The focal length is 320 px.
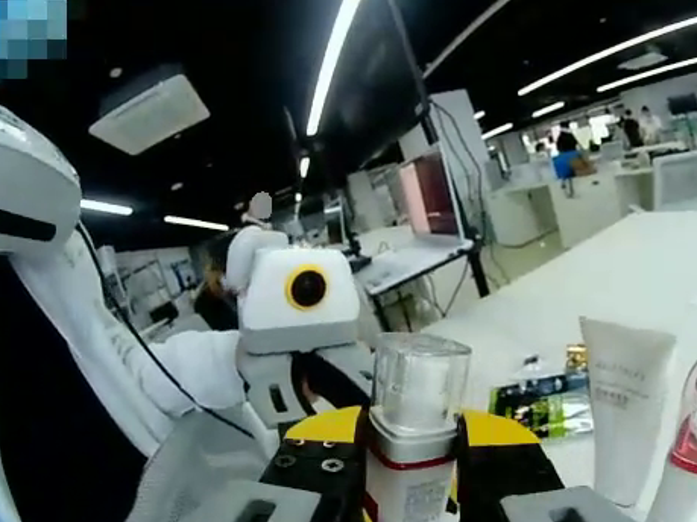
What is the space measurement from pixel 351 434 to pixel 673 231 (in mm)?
952

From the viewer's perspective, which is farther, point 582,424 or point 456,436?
point 582,424

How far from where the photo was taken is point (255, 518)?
5.1 centimetres

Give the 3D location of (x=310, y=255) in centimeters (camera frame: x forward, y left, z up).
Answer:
(18.7, 2.2, 0.3)

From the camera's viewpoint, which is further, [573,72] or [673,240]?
[573,72]

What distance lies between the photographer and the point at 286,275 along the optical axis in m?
0.183

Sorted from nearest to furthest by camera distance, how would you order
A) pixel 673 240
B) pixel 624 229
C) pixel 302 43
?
pixel 673 240 < pixel 624 229 < pixel 302 43

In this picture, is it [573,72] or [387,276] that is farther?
[573,72]

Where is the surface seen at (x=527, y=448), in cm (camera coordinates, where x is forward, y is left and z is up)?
(6.7, -4.7, -5.3)

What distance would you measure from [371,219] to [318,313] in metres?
4.807

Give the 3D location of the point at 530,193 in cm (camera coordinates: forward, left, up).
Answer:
(341.1, -219.2, 85.0)

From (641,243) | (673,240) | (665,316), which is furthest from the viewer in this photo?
(641,243)

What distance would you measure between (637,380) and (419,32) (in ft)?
12.507

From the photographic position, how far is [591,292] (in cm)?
48.6

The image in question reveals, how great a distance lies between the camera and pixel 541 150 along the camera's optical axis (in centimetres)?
439.1

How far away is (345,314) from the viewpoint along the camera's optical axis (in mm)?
201

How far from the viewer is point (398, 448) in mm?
93

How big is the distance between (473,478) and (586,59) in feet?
17.876

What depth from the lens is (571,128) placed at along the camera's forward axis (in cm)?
404.8

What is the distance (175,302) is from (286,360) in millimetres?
5204

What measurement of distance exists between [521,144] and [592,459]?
5.649 m

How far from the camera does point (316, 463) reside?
7.0 centimetres

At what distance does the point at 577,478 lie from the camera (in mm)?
184
